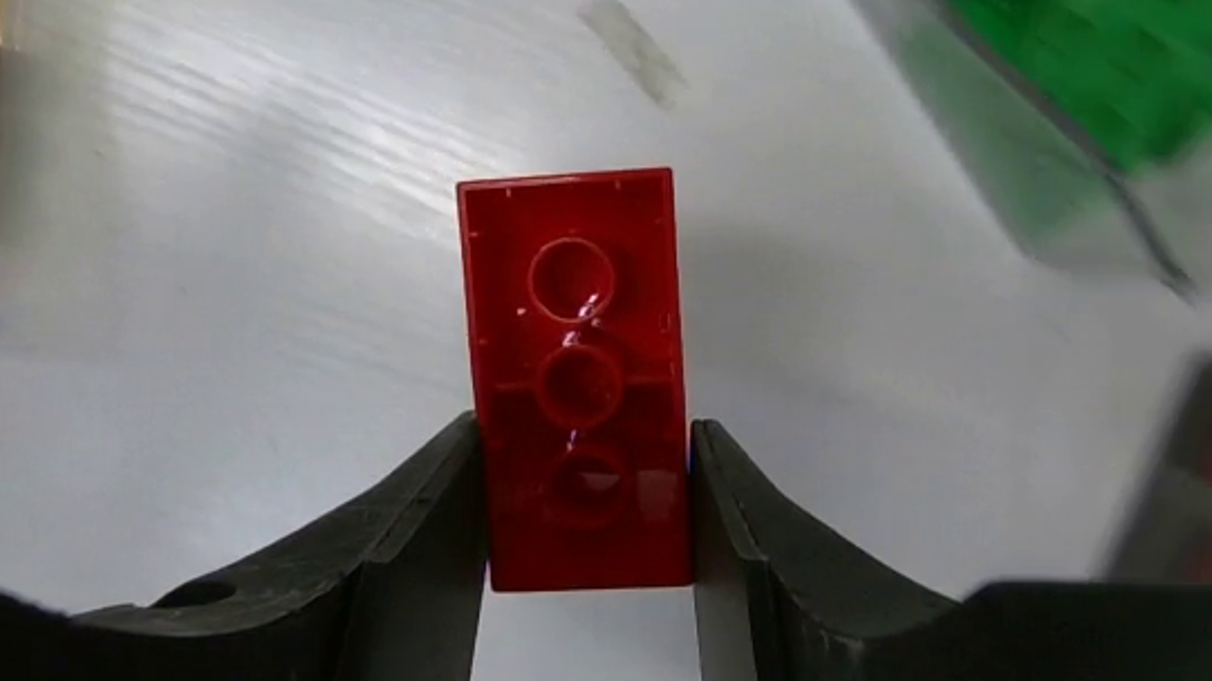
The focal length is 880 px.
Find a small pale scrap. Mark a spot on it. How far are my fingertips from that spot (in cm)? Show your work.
Where the fingertips would meet: pixel (590, 438), depth ≈ 14.9 cm
Small pale scrap: pixel (608, 16), depth ≈ 21.5 cm
Ahead = object depth - fingertip depth = 21.5 - 14.9 = 6.6 cm
Right of the fingertips ≈ 0.2 cm
Down from the fingertips ≈ -9.5 cm
Distance = √(ahead² + right² + down²) = √(6.6² + 0.2² + (-9.5)²) = 11.6 cm
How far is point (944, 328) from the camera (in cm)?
22.8
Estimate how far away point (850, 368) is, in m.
0.229
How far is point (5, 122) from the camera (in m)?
0.213
